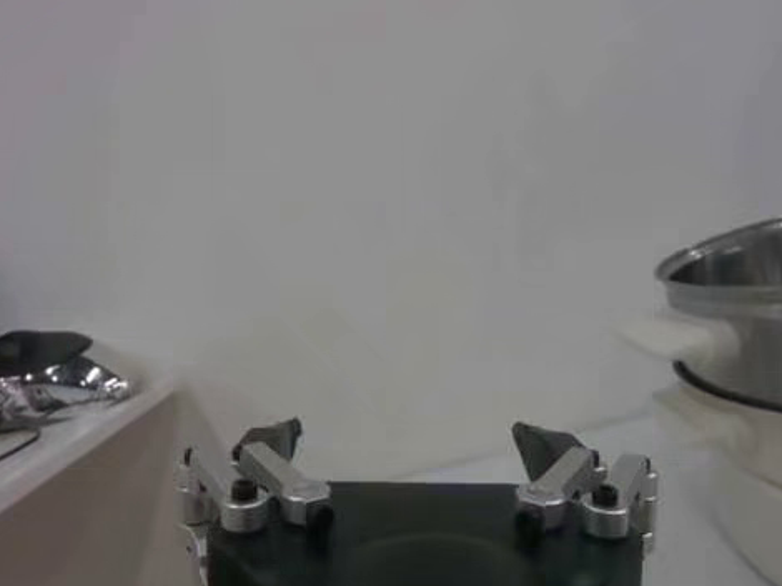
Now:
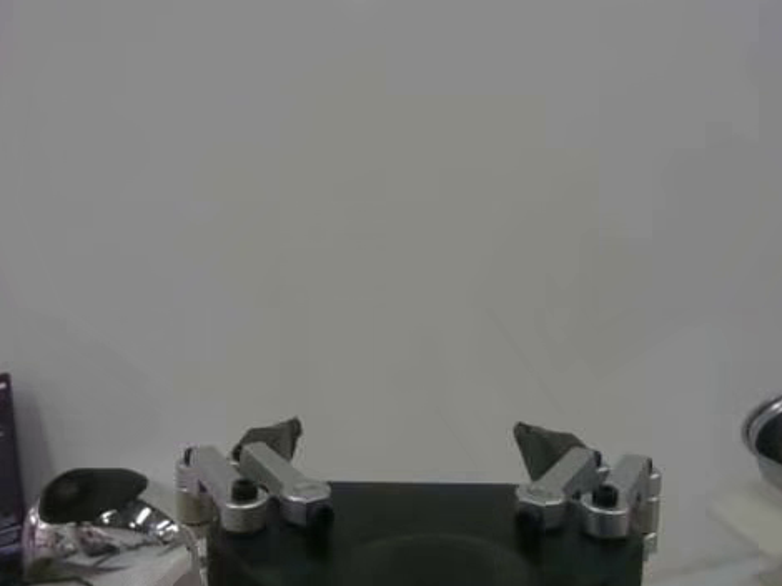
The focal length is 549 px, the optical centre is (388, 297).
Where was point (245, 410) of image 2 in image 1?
[190, 275]
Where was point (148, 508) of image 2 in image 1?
[97, 368]
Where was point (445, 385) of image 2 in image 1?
[388, 250]
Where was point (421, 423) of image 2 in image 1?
[365, 288]
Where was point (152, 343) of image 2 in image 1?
[91, 207]
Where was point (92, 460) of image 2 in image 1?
[36, 326]
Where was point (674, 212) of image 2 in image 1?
[621, 79]
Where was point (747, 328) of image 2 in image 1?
[680, 198]
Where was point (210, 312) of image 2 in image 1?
[150, 175]
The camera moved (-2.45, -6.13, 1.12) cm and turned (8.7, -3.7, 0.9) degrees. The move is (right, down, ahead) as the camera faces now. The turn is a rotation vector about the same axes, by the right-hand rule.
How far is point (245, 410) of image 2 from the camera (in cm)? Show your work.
Same point in image 1: (190, 275)
Lens distortion: small
Corrected for the turn = (190, 275) rotated by (-8.7, 3.7, -0.9) degrees = (229, 361)
Shift in y = 361 - 410 = -49 px
Pixels from centre = 361 - 297 = 64 px
Depth = (focal length * move down - pixels from centre * move ahead) / shift = (549 * (-6.13) - 64 * 1.12) / (-49) = (-3365.37 - 71.68) / (-49) = -3437.05 / (-49) = 70.1 cm
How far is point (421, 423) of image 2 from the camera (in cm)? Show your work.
Same point in image 1: (365, 288)
Lens distortion: small
Corrected for the turn = (365, 288) rotated by (-8.7, 3.7, -0.9) degrees = (401, 372)
Shift in y = 372 - 423 = -51 px
Pixels from centre = 372 - 297 = 75 px
Depth = (focal length * move down - pixels from centre * move ahead) / shift = (549 * (-6.13) - 75 * 1.12) / (-51) = (-3365.37 - 84) / (-51) = -3449.37 / (-51) = 67.6 cm
